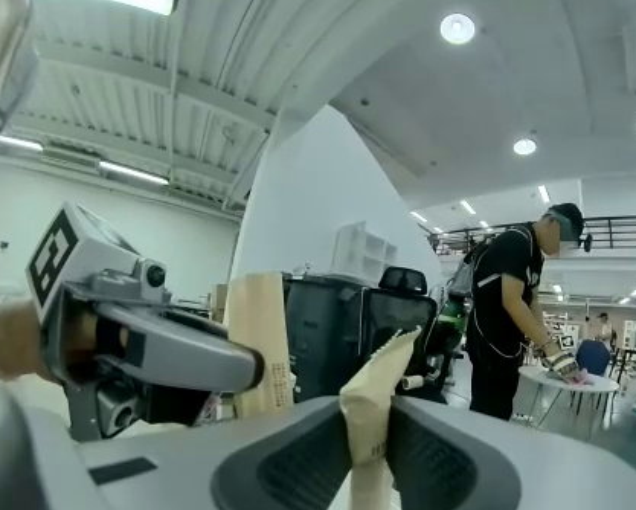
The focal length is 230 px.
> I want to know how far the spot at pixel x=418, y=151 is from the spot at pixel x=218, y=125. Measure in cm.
Somewhere around 536.4 cm.
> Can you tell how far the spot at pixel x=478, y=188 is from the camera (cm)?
Close to 566.3 cm.
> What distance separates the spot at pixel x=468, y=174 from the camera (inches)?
About 223.5 in from the camera.
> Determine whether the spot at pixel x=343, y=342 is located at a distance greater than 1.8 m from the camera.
No.
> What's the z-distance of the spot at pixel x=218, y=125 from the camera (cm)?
I'd say 255.8 cm.
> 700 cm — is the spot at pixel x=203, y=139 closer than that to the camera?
Yes.
